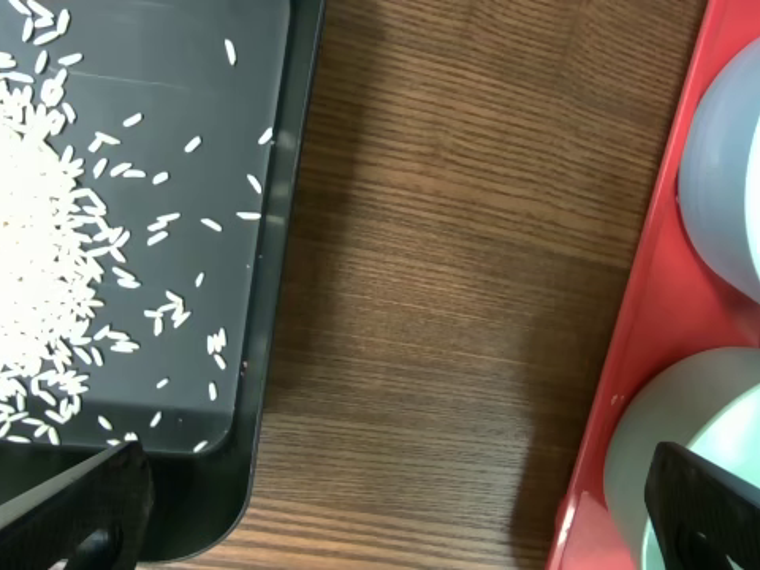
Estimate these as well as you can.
Looking at this photo, what's the depth of the red tray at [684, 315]? [mm] Just the number.
207
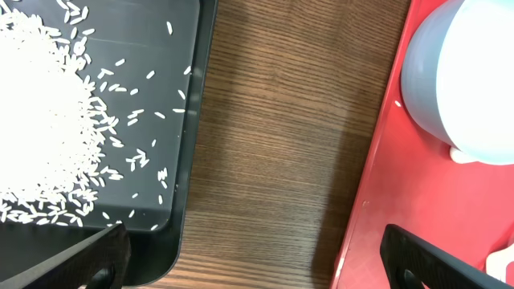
Looking at this photo, what's the depth of the red tray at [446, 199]? [mm] Just the number.
226
